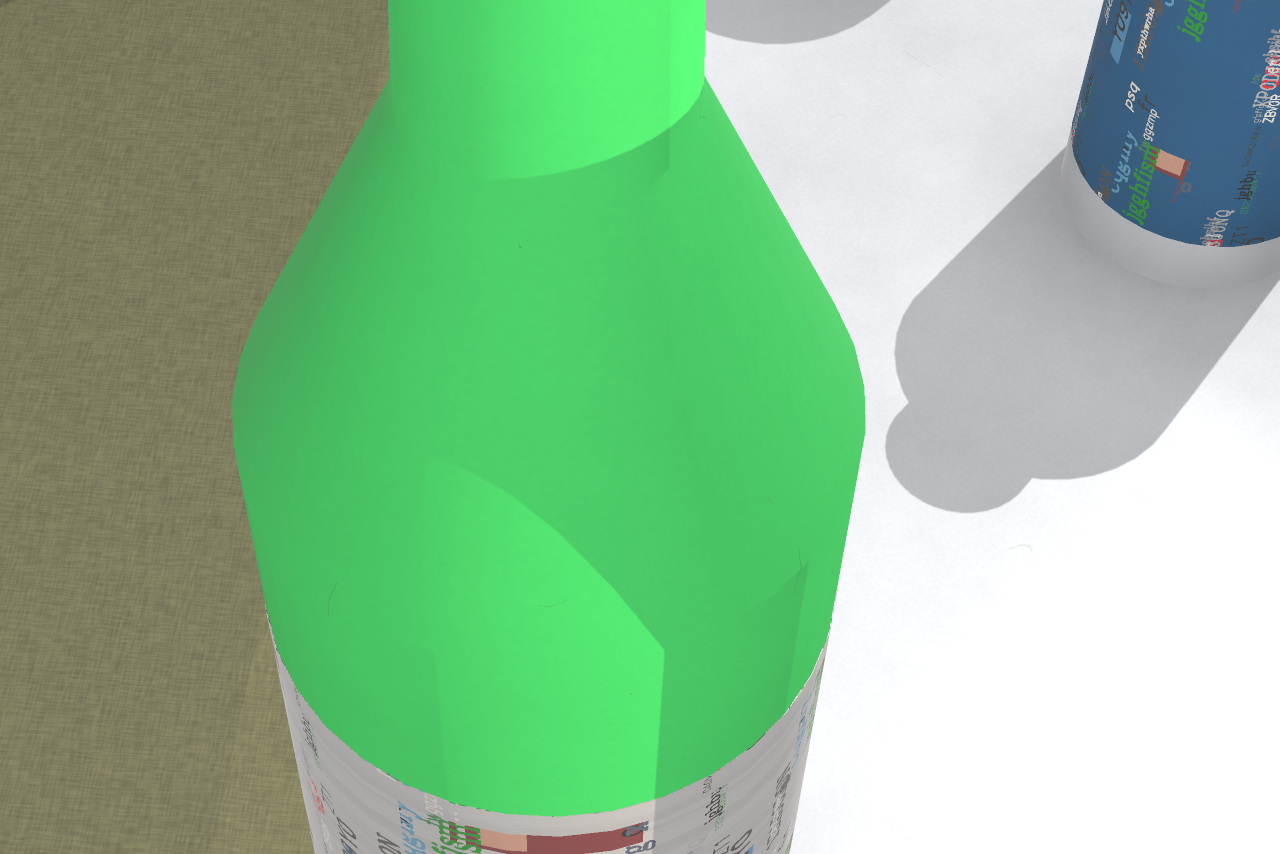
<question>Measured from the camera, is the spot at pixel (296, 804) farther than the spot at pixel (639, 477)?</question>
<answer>Yes.</answer>
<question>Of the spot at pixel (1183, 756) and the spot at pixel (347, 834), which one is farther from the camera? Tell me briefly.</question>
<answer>The spot at pixel (1183, 756) lies farther out.</answer>
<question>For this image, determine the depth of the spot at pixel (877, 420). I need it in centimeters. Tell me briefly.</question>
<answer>50 centimetres or so.</answer>
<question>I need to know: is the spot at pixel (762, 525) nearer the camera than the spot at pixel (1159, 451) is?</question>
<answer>Yes.</answer>
